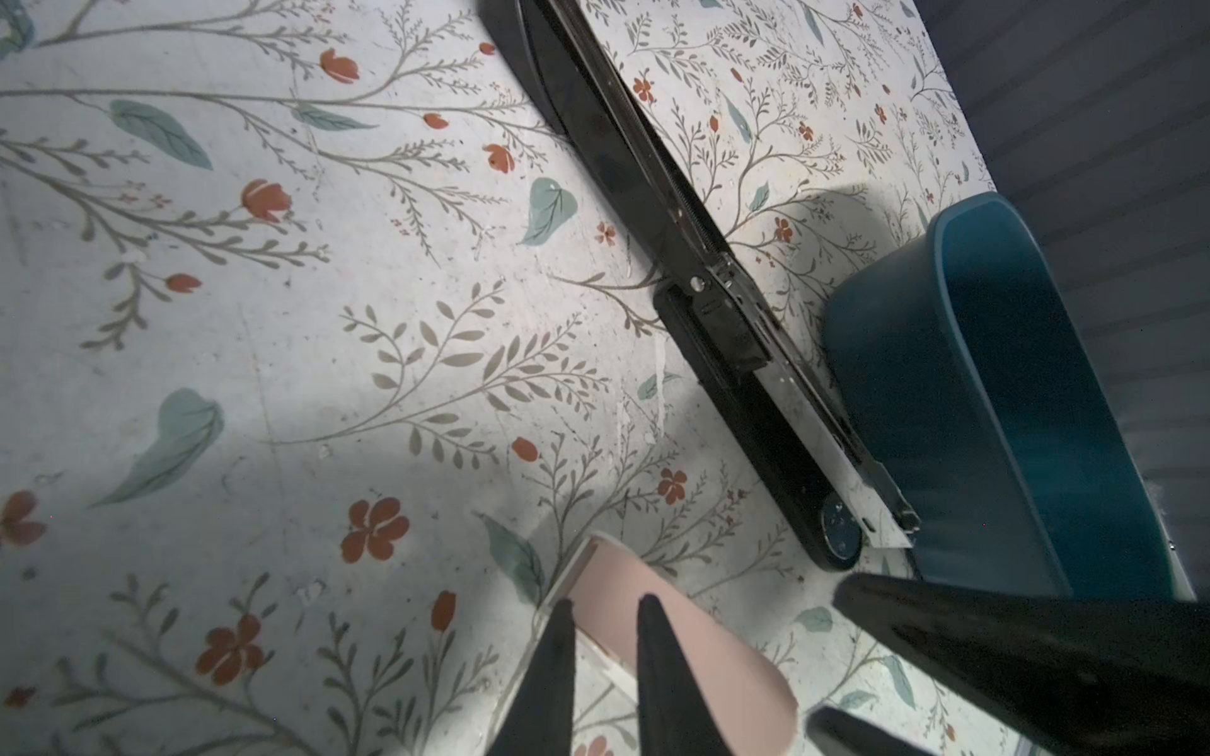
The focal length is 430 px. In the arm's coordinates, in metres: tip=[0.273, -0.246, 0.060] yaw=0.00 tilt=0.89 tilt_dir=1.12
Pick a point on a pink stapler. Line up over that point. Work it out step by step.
Pink stapler: pixel (615, 569)
Where the gripper would land: (530, 595)
Offset right in the image ≈ 0.015 m
Offset up in the image ≈ 0.008 m
Image right, in the arm's axes = (cos(yaw), sin(yaw)) = (cos(0.00), sin(0.00)) = (1.000, 0.000)
Image up, in the arm's axes = (-sin(yaw), cos(yaw)) = (0.000, 1.000)
Move = offset right * image right + offset up * image up = 0.015 * (1.000, 0.000) + 0.008 * (0.000, 1.000) = (0.015, 0.008) m
New position = tip + move = (0.273, -0.246) + (0.015, 0.008) = (0.288, -0.238) m
Distance to move = sqrt(0.015^2 + 0.008^2) = 0.017 m
Lined up before the move (within 0.02 m)? 0.017 < 0.02, so yes
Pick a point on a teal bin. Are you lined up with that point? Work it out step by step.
Teal bin: pixel (917, 392)
Where the gripper would land: (530, 595)
Offset right in the image ≈ 0.174 m
Offset up in the image ≈ 0.074 m
Image right, in the arm's axes = (cos(yaw), sin(yaw)) = (cos(0.00), sin(0.00)) = (1.000, 0.000)
Image up, in the arm's axes = (-sin(yaw), cos(yaw)) = (0.000, 1.000)
Move = offset right * image right + offset up * image up = 0.174 * (1.000, 0.000) + 0.074 * (0.000, 1.000) = (0.174, 0.074) m
New position = tip + move = (0.273, -0.246) + (0.174, 0.074) = (0.447, -0.172) m
Distance to move = sqrt(0.174^2 + 0.074^2) = 0.189 m
Lined up (within 0.02 m)? 0.189 >= 0.02, so no
